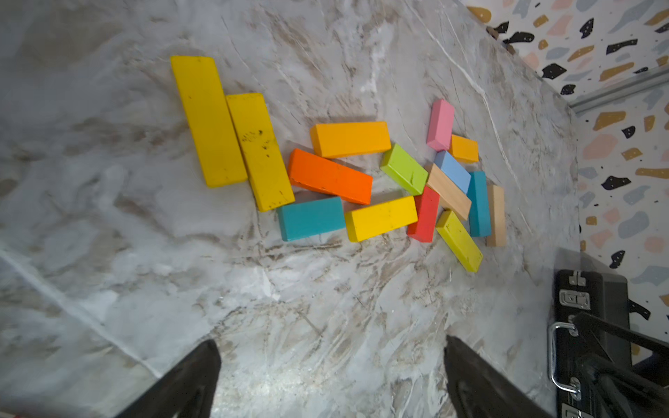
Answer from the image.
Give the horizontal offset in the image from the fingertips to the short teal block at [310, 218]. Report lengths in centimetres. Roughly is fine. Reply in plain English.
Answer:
The side-to-side move that centers the gripper on the short teal block at [310, 218] is 2 cm to the left.
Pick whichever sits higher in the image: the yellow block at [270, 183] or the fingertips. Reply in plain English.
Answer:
In the image, the yellow block at [270, 183] appears higher than the fingertips.
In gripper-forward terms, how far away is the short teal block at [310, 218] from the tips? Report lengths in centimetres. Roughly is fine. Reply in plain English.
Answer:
The short teal block at [310, 218] lies ahead of the gripper tips, along the gripper axis, by 13 cm.
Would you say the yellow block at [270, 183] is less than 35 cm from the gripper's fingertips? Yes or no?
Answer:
yes
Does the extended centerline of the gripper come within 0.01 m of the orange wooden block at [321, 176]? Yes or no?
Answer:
no
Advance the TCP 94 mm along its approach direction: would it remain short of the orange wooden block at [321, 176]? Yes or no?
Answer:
yes
